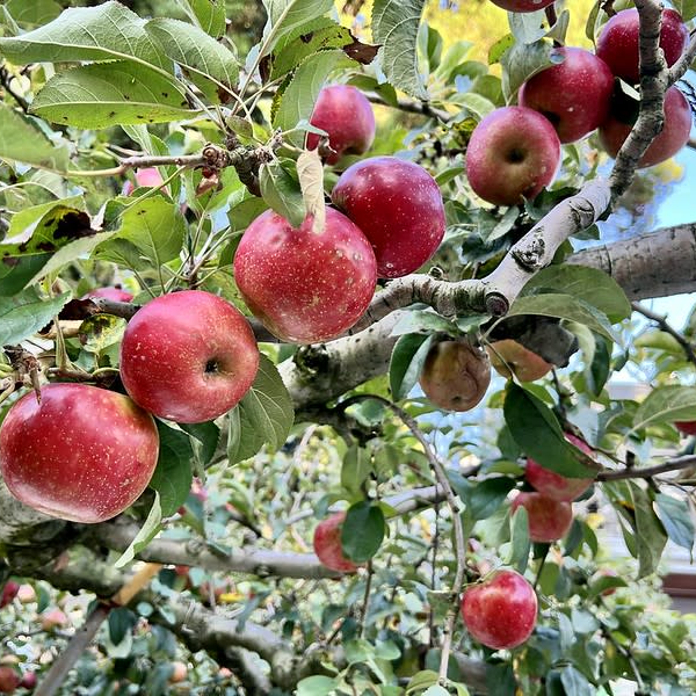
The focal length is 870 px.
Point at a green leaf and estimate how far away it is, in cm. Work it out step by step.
Pixel: (110, 96)
Edge pixels: (34, 100), (185, 96)
Size in the image = √((185 - 34)² + (100 - 96)²) = 151 px
Real size ≈ 7.4 cm
Distance from the camera = focal length × real size / size in the image = 870 × 7.4 / 151 = 42.6 cm
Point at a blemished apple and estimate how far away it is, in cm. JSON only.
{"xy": [77, 451], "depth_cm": 41.2}
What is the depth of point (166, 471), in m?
0.484
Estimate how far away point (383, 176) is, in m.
0.463
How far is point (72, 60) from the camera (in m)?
0.422
